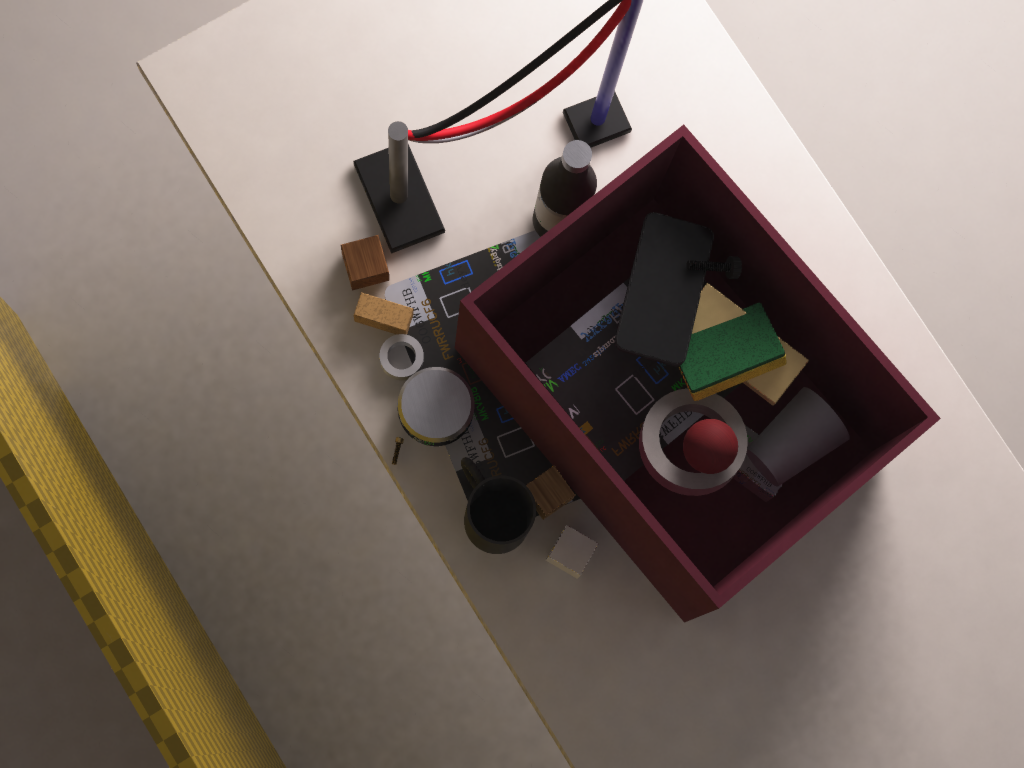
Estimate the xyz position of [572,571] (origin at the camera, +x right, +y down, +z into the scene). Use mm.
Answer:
(66, 204, 1894)

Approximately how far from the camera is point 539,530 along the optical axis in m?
1.937

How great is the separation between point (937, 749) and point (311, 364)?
3.657 feet

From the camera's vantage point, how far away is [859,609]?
1.940m

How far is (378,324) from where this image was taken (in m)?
1.947

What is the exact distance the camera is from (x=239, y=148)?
200.3 centimetres

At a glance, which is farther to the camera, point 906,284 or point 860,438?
point 906,284

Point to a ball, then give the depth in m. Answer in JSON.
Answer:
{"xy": [710, 446], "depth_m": 1.768}

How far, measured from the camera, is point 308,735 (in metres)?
2.493

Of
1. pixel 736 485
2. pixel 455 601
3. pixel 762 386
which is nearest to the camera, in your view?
pixel 762 386

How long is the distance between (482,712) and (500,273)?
952 millimetres

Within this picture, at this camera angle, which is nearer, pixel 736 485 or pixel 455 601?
pixel 736 485

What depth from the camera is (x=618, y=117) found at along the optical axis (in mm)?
2022

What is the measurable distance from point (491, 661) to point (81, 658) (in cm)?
58.8

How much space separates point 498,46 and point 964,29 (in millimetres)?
1043

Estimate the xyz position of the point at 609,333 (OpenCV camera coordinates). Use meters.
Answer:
(0.104, -0.054, 1.863)

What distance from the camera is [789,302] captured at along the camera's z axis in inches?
73.69

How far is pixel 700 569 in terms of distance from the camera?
1935mm
